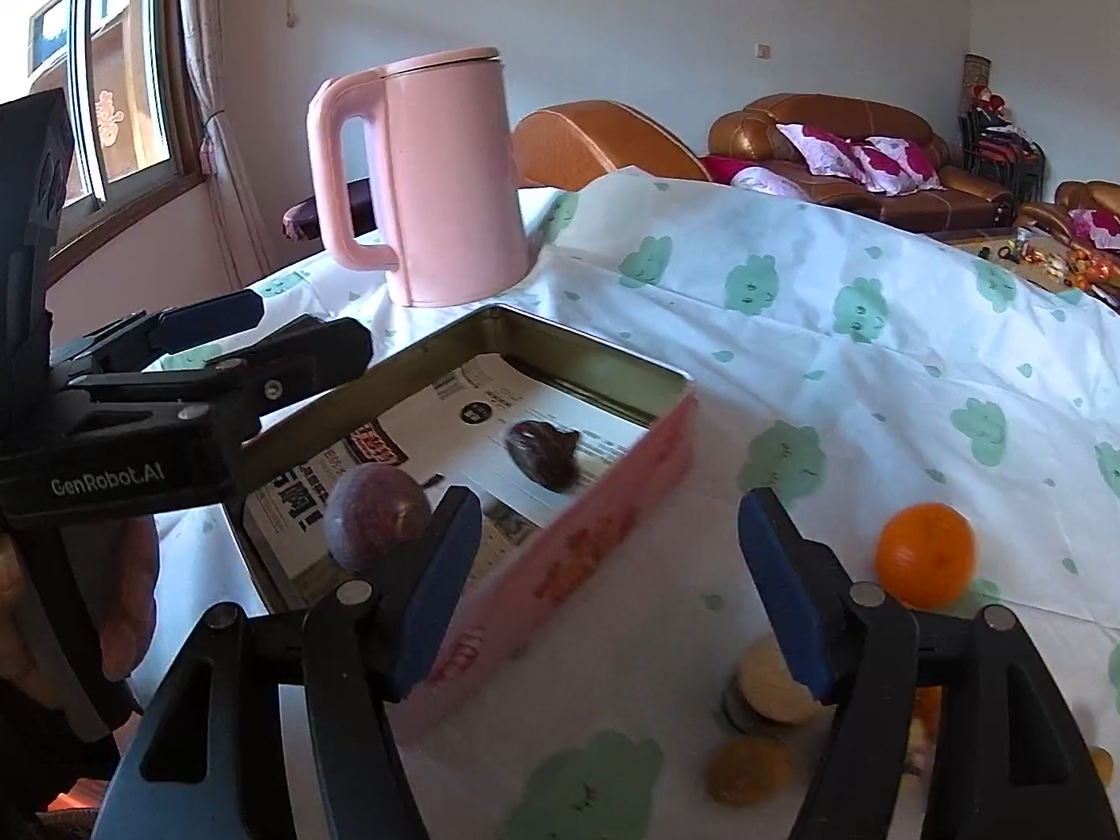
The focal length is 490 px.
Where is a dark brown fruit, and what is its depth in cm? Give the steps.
Position in the image: (542, 450)
Edge pixels: (505, 443), (576, 464)
Apparent span = √((576 − 505)² + (464 − 443)²) = 74 px
Real span ≈ 3.6 cm
Distance = focal length × real span / apparent span = 490 × 3.6 / 74 = 23.8 cm
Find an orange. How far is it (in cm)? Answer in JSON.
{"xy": [926, 554], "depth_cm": 14.8}
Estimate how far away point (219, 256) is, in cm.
152.0
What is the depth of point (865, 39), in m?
2.461
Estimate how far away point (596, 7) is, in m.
1.962
